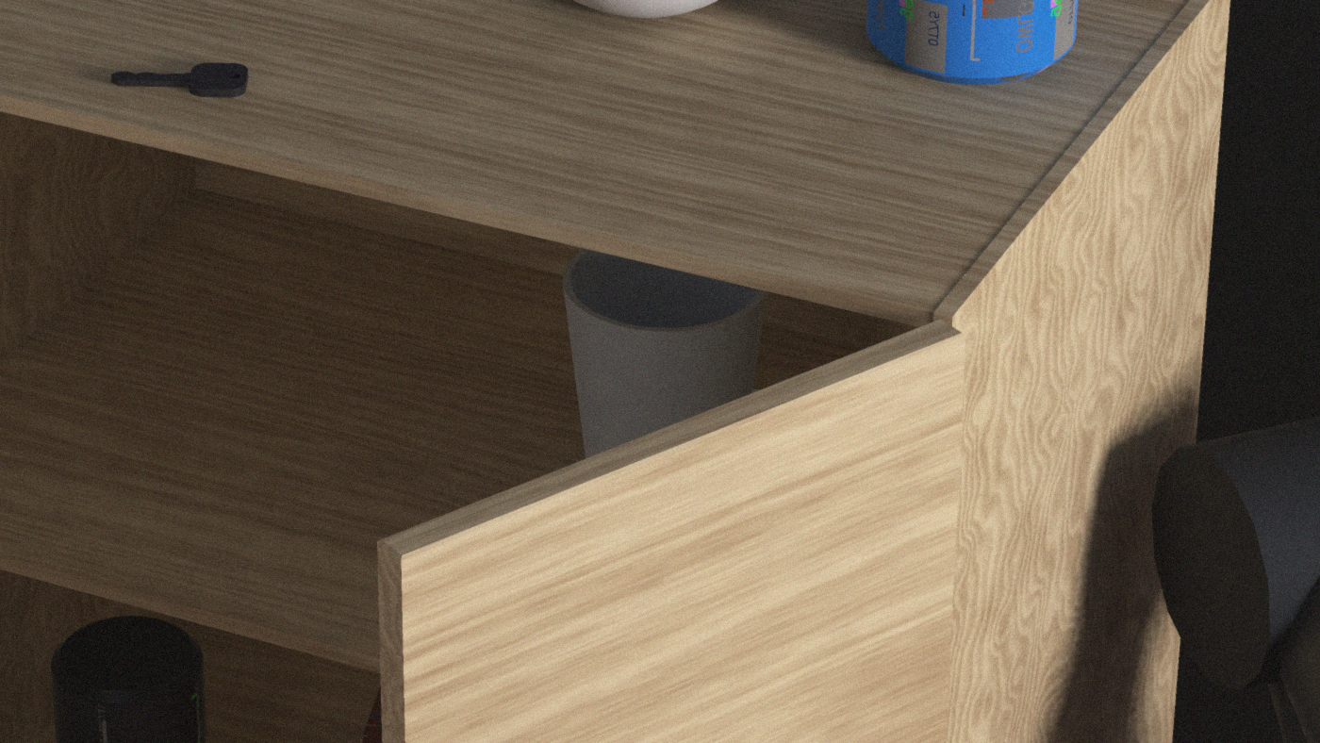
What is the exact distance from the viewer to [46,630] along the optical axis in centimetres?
221.1

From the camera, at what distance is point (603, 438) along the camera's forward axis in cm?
196.5

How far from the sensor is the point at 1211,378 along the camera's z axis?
2323 mm

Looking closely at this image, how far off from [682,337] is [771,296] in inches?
8.74

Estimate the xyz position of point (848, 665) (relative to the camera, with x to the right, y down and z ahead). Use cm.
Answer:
(6.9, 10.7, 174.9)

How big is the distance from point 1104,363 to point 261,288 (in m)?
0.439

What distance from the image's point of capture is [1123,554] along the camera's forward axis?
201.1cm

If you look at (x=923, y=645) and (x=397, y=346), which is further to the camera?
(x=397, y=346)

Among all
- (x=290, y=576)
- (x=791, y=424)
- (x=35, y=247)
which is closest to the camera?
(x=791, y=424)

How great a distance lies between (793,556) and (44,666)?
615 millimetres

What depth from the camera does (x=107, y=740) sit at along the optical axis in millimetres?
2071

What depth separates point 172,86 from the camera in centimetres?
186.7

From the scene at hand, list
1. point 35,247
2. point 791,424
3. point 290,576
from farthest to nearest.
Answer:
point 35,247 > point 290,576 > point 791,424

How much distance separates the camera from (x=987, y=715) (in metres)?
1.877

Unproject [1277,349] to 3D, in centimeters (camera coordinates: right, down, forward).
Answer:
(29.4, -1.1, 228.1)

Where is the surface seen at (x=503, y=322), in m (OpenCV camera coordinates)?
(-0.070, -0.022, 2.145)

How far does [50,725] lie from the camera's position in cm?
223.6

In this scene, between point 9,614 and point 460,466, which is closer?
point 460,466

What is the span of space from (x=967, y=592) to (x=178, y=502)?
37.7cm

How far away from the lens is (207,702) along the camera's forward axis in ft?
7.439

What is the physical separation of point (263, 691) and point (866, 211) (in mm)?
594

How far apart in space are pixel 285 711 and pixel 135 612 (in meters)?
0.091

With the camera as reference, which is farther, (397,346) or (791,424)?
(397,346)
